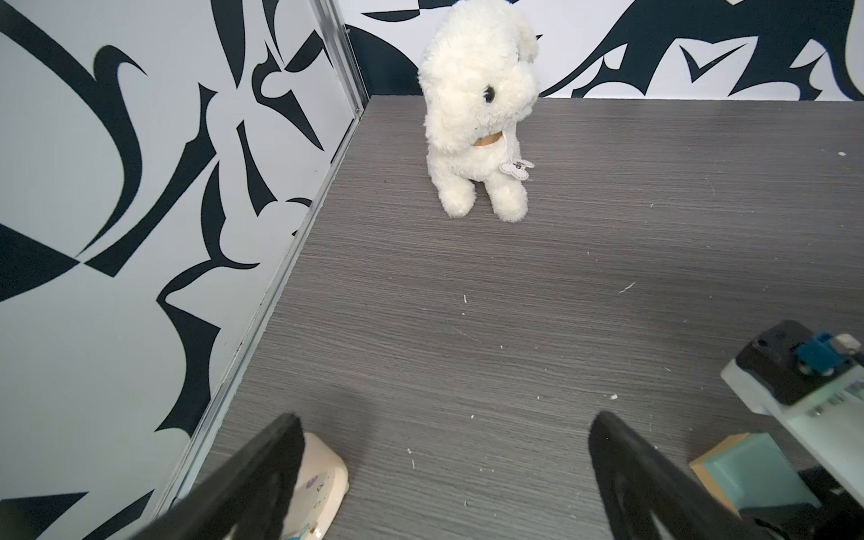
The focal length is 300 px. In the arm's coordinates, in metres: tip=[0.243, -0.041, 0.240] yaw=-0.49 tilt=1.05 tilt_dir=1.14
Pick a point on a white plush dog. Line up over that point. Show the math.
White plush dog: at (478, 81)
Spot straight below the gripper: (465, 456)
Offset right in the picture: about 0.029 m
Offset up in the picture: about 0.257 m
Picture right, in the arm's axes = (cos(yaw), sin(yaw)) = (cos(-0.49), sin(-0.49)) = (0.882, -0.471)
Picture up, in the arm's axes = (-sin(yaw), cos(yaw)) = (0.471, 0.882)
Move = offset right * picture right + offset up * picture up = 0.029 * (0.882, -0.471) + 0.257 * (0.471, 0.882) = (0.147, 0.213) m
Goal = tip + move = (0.243, -0.041) + (0.147, 0.213) = (0.390, 0.172) m
Distance to move = sqrt(0.147^2 + 0.213^2) = 0.259 m
Lined up to begin with (within 0.02 m)? 0.259 >= 0.02, so no
